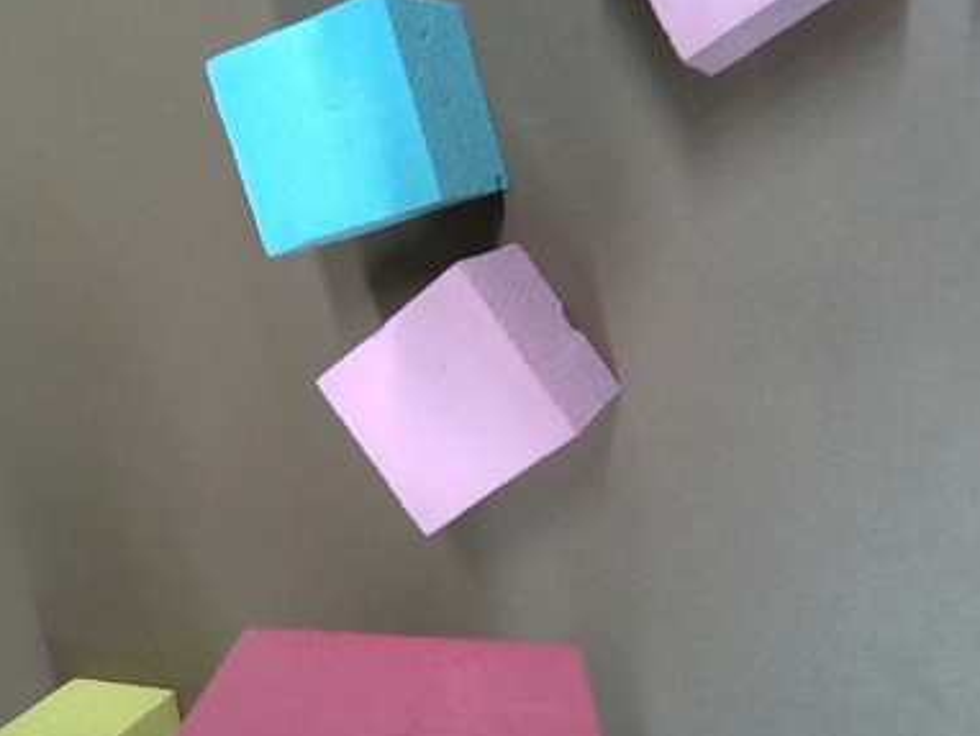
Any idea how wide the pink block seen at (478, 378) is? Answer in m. roughly 0.076 m
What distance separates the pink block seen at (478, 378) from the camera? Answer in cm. Depth: 28.7 cm.
